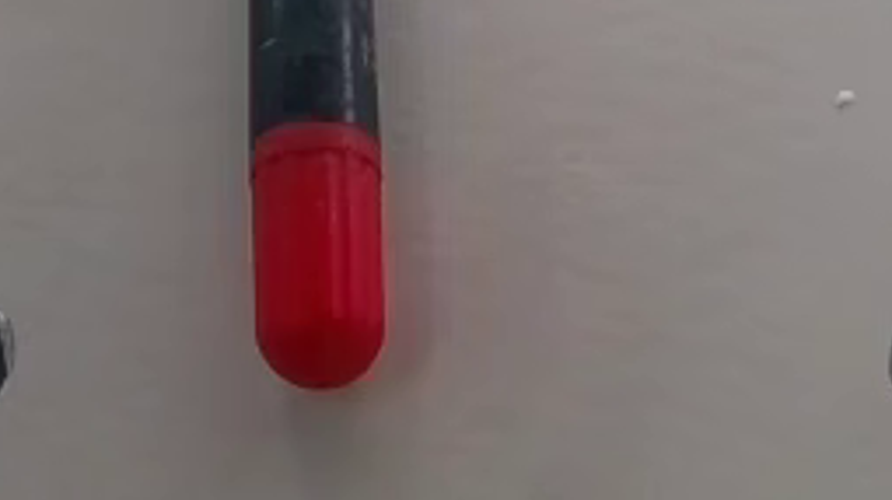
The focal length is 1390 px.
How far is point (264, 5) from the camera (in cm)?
19.5
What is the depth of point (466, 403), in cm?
17.4
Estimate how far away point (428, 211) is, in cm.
18.8
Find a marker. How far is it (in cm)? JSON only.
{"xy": [316, 152], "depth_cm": 18.2}
